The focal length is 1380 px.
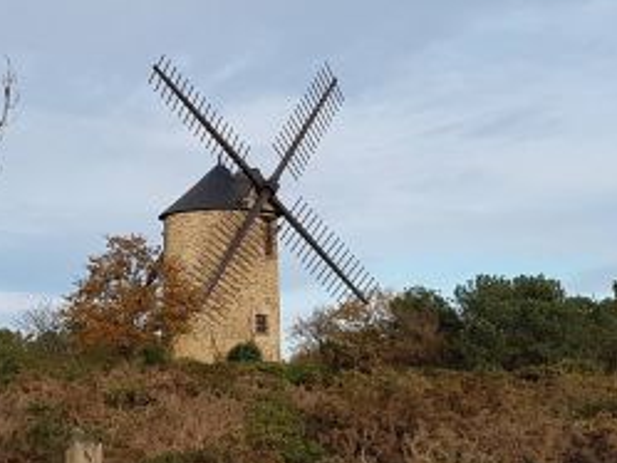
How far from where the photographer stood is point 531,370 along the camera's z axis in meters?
34.9

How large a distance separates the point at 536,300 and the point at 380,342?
4.85 metres

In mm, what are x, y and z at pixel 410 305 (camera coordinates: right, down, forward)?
(3128, 2334, 43627)

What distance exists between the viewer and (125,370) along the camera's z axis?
92.2ft

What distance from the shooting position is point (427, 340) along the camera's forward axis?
4179 cm

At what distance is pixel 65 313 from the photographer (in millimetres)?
43384

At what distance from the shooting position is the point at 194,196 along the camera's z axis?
46010mm

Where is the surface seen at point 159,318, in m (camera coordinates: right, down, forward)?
(-4.60, 2.69, 42.39)

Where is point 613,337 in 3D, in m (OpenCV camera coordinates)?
(8.85, 3.14, 41.48)

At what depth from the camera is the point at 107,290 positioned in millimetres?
43354

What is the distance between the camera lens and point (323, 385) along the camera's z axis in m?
27.0

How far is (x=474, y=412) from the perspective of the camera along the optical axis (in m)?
20.9

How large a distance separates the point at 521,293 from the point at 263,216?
28.5 ft

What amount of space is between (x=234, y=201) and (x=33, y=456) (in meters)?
34.8

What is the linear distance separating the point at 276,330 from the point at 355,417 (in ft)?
89.0

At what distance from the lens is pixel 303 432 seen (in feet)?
59.4

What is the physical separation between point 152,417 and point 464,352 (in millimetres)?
23154
